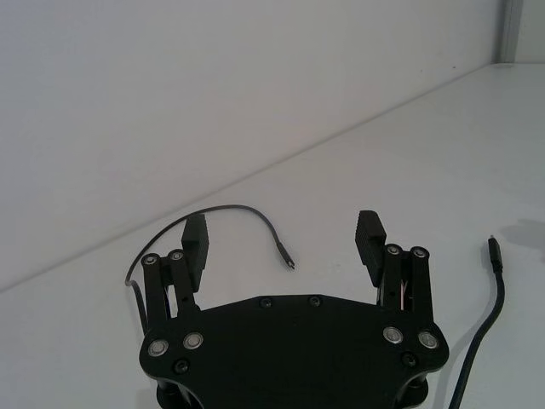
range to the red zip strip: can't see any red zip strip
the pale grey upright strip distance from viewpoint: 75.9 cm
